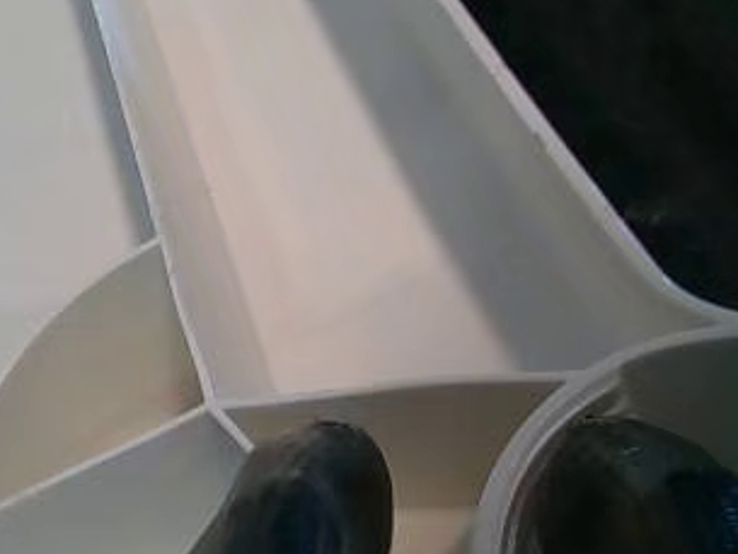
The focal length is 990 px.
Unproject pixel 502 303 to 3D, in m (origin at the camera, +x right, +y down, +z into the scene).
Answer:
(0.019, 0.004, 0.137)

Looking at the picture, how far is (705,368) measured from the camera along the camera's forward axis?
0.100 meters

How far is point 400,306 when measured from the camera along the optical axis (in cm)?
14.5

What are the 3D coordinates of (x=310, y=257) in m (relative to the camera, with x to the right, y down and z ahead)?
(-0.009, -0.003, 0.157)

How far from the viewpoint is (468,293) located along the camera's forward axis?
0.462ft

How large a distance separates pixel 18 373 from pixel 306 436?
2.48 inches

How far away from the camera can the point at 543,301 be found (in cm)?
13.4

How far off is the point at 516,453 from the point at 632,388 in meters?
0.014

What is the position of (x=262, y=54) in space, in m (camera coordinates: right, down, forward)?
(-0.020, -0.042, 0.191)

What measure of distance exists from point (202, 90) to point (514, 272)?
8.0 centimetres

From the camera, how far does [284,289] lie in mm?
153

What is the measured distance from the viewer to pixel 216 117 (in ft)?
0.605

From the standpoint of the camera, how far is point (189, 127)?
0.602ft

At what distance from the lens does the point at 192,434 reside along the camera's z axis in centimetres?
11.5

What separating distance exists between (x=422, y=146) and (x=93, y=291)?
58 mm

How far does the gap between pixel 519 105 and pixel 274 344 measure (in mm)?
49

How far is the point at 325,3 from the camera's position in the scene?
0.622 ft

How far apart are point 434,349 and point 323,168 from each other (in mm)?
46
